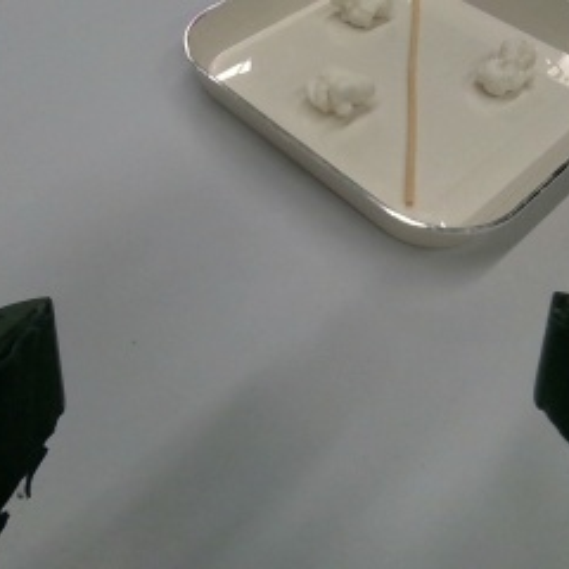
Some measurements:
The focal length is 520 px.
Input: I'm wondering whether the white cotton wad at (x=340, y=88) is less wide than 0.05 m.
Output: yes
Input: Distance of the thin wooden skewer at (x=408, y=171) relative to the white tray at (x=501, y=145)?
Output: approx. 0.041 m
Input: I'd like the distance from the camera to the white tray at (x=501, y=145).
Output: approx. 0.200 m
